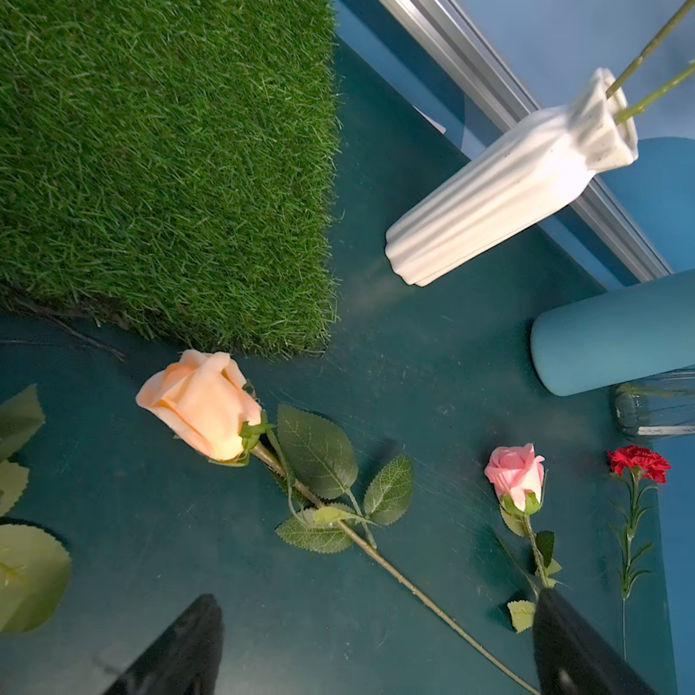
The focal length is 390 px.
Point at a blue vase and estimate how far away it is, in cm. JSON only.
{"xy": [683, 319], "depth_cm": 33.9}
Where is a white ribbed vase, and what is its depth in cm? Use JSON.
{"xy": [567, 143], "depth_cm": 21.8}
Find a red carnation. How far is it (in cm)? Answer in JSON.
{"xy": [633, 457], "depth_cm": 50.1}
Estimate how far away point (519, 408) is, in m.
0.41
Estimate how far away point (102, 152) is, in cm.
19.9
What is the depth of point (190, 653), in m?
0.08
